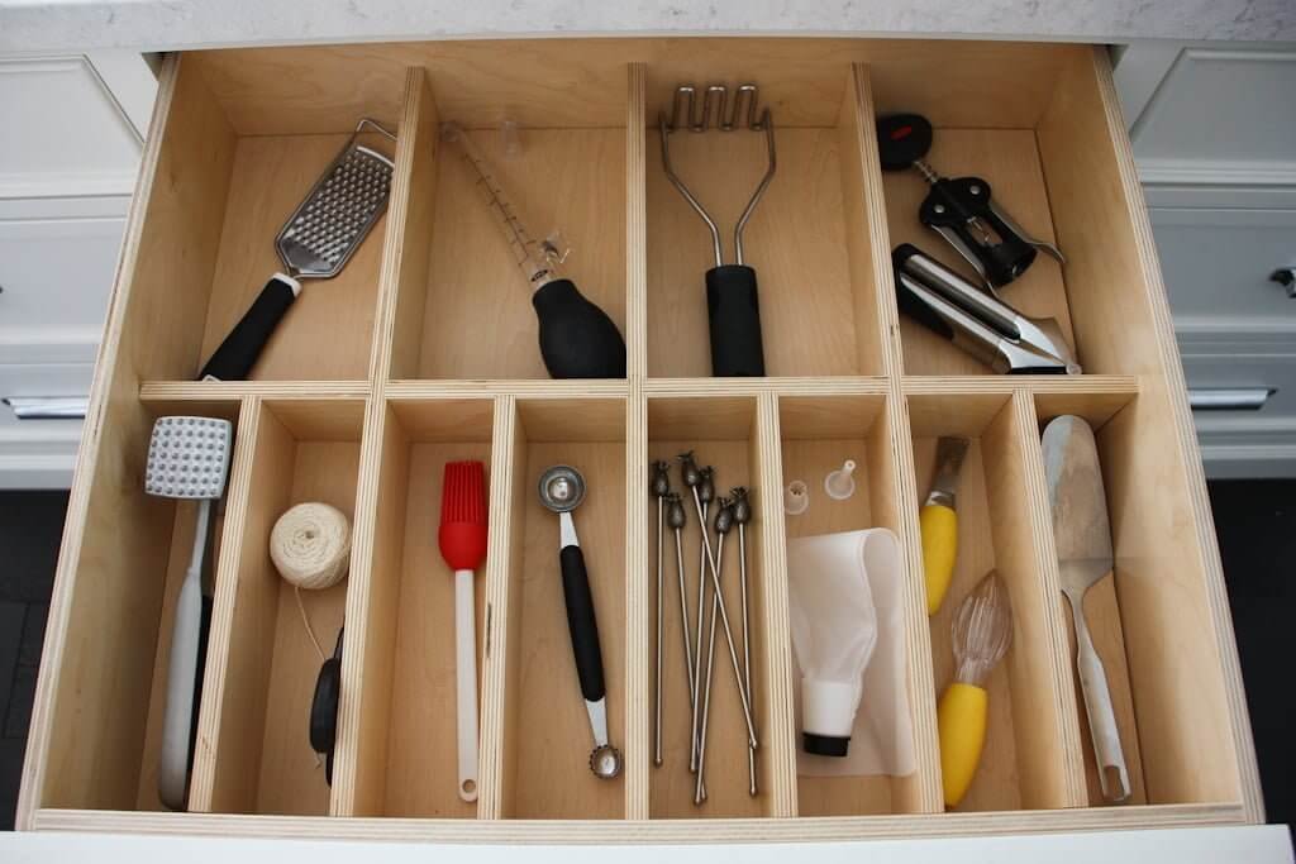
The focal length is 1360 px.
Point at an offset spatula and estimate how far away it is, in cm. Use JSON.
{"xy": [1081, 574], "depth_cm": 85.8}
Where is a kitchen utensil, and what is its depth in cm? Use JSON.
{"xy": [203, 483], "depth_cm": 82.6}
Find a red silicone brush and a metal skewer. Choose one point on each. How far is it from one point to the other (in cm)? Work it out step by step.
Red silicone brush: pixel (463, 563), depth ≈ 86.6 cm
Metal skewer: pixel (751, 693), depth ≈ 86.0 cm
Difference in the image plane ≈ 20.0 cm
Depth difference = 86.6 - 86.0 = 0.6 cm
Total distance = √(difference in the image plane² + depth difference²) = √(20.0² + 0.6²) = 20.0 cm
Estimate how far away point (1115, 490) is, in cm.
87.3
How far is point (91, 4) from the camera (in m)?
0.811
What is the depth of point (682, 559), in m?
0.888
